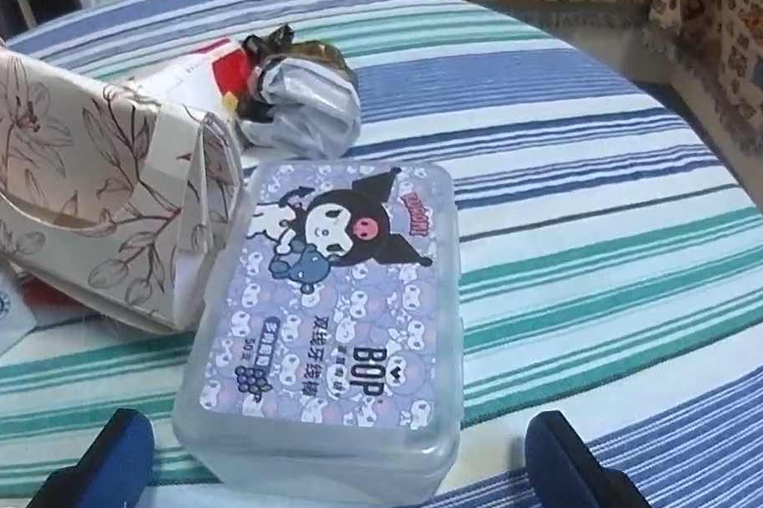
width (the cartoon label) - 4.8 cm.
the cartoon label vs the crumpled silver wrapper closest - The cartoon label.
